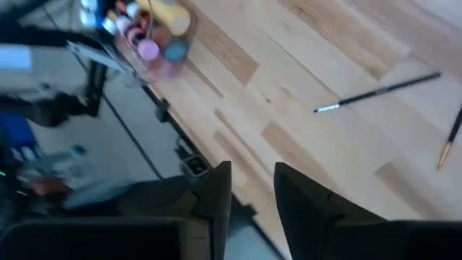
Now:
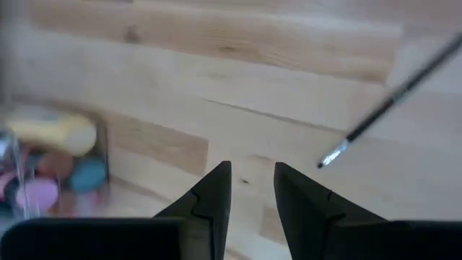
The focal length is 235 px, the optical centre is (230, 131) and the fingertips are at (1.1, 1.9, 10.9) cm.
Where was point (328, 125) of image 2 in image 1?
[332, 89]
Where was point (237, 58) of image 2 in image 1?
[303, 19]
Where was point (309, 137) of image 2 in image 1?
[318, 92]
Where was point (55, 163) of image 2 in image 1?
[162, 35]
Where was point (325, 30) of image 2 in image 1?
[365, 28]
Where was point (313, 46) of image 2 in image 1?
[353, 35]
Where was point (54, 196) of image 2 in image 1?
[155, 55]
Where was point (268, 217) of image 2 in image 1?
[271, 127]
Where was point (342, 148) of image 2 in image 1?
[333, 107]
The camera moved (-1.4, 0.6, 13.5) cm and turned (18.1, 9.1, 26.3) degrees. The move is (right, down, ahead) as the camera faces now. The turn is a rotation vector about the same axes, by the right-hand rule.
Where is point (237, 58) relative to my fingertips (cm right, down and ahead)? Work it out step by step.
Match in image 1: (303, 19)
Lens distortion: small
Corrected for the turn = (303, 19) rotated by (-18.1, -9.1, -26.3) degrees = (225, 90)
Shift in y = 90 - 58 = 32 px
Pixels from centre = 90 - 131 = -41 px
Depth = (focal length * move down - pixels from centre * move ahead) / shift = (235 * 0.6 - (-41) * 13.5) / 32 = (141 - (-553.5)) / 32 = 694.5 / 32 = 21.7 cm
Right of the camera = (x - centre x) * depth / focal length = (237 - 230) * 21.7 / 235 = 0.6 cm
Down from the camera = (y - centre y) * depth / focal length = (58 - 131) * 21.7 / 235 = -6.7 cm
From the fingertips = (right, down, depth) - fingertips = (0.6, -6.7, 21.7) - (1.1, 1.9, 10.9) = (-0.5, -8.6, 10.8) cm
Would the fingertips close on that exact spot? no
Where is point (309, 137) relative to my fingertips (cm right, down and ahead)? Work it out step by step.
Match in image 1: (318, 92)
Lens distortion: small
Corrected for the turn = (318, 92) rotated by (-18.1, -9.1, -26.3) degrees = (269, 140)
Shift in x = 269 - 309 = -40 px
Pixels from centre = 269 - 230 = 39 px
Depth = (focal length * move right - pixels from centre * move ahead) / shift = (235 * (-1.4) - 39 * 13.5) / (-40) = (-329 - 526.5) / (-40) = -855.5 / (-40) = 21.4 cm
Right of the camera = (x - centre x) * depth / focal length = (309 - 230) * 21.4 / 235 = 7.2 cm
Down from the camera = (y - centre y) * depth / focal length = (137 - 131) * 21.4 / 235 = 0.5 cm
From the fingertips = (right, down, depth) - fingertips = (7.2, 0.5, 21.4) - (1.1, 1.9, 10.9) = (6.1, -1.4, 10.5) cm
Would the fingertips close on that exact spot? no
